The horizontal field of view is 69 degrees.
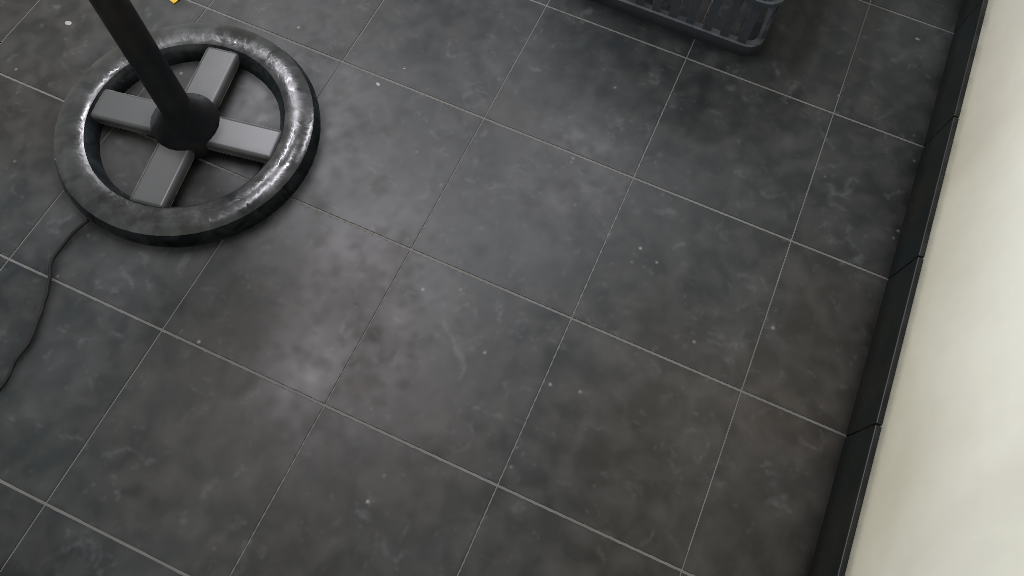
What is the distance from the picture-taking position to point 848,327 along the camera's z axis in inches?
49.15

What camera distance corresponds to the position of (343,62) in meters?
1.415

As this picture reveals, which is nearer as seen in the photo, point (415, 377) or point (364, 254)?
point (415, 377)

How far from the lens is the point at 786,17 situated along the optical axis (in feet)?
4.917

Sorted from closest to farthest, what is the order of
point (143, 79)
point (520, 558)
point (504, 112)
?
1. point (520, 558)
2. point (143, 79)
3. point (504, 112)

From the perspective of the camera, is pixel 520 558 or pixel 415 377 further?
pixel 415 377

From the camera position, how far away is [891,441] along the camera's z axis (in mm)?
1035

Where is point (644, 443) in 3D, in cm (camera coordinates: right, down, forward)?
(20.6, 24.2, 116.1)

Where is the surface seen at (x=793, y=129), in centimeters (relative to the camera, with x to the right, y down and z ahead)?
(52.7, -29.7, 139.6)

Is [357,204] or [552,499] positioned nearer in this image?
[552,499]

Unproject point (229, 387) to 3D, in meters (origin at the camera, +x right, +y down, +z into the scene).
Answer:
(-0.443, 0.156, 1.168)

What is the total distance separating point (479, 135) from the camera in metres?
1.364

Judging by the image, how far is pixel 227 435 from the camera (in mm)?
1140

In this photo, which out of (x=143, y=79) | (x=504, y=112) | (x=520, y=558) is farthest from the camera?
(x=504, y=112)

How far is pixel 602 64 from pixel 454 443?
0.775 metres

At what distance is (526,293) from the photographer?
1.249m

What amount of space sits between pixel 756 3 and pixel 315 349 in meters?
0.978

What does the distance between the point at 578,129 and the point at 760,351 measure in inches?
20.16

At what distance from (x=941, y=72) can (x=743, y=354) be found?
74.3 centimetres

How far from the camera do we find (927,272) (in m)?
1.156

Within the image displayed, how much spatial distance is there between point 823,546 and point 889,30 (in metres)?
1.029

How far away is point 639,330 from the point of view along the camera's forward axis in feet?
4.041

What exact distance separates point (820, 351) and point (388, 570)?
2.515 feet
